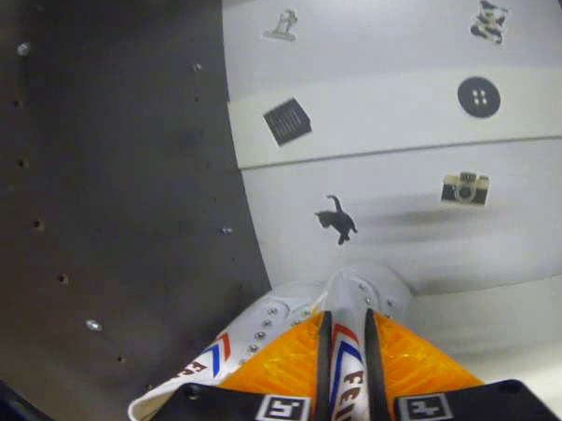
**Question:** From where this photo was taken, how far away is the point at x=211, y=297?
1: 107 mm
2: 223 mm
**Answer:** 2: 223 mm

**Question:** Which is nearer to the camera, would you say: the point at x=456, y=38 or the point at x=527, y=363?
1: the point at x=527, y=363
2: the point at x=456, y=38
**Answer:** 1: the point at x=527, y=363

**Question:** Kindly provide the distance between the point at x=211, y=297 and the point at x=456, y=38.
1: 220 mm
2: 448 mm
3: 314 mm
**Answer:** 3: 314 mm

**Question:** Of the point at x=289, y=205 and the point at x=279, y=367, which sits deeper in the scene?
1: the point at x=289, y=205
2: the point at x=279, y=367
**Answer:** 1: the point at x=289, y=205

**Question:** Does the point at x=203, y=101 or the point at x=471, y=366 sit farther from the camera?
1: the point at x=203, y=101
2: the point at x=471, y=366
**Answer:** 1: the point at x=203, y=101

**Question:** Between the point at x=289, y=205 and the point at x=527, y=363, what's the distance?
1: 868 mm
2: 469 mm
3: 137 mm
4: 253 mm
**Answer:** 4: 253 mm

